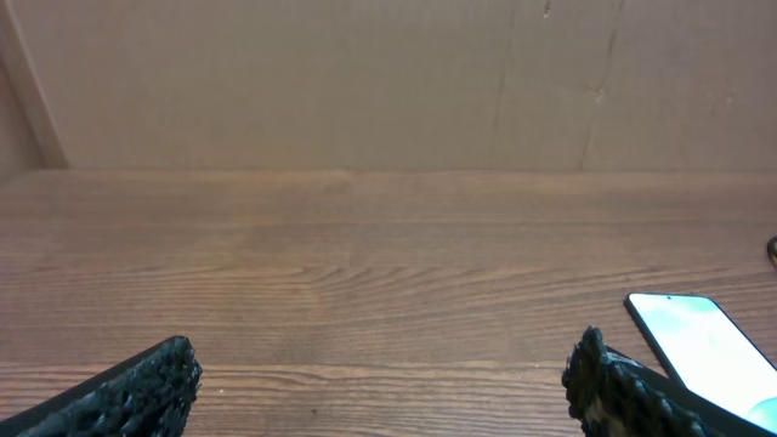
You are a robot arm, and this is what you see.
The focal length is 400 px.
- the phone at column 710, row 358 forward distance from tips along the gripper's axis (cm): 14.9
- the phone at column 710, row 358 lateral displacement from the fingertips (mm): right by 243
